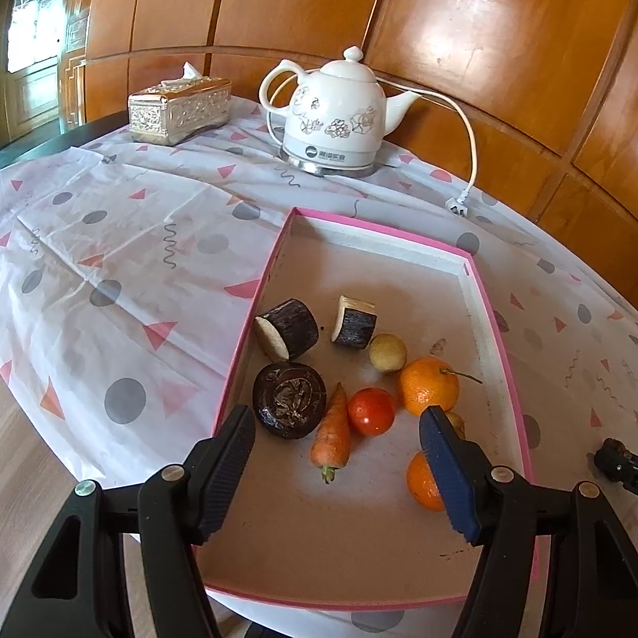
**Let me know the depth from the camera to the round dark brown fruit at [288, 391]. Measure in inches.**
around 6.7 inches

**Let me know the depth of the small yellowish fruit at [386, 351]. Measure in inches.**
around 8.2 inches

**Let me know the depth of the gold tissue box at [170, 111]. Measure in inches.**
around 14.5 inches

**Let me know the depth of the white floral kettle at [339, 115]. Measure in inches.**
around 13.9 inches

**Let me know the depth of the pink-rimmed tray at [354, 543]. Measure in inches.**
around 5.6 inches

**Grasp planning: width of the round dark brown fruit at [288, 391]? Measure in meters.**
around 0.041 meters

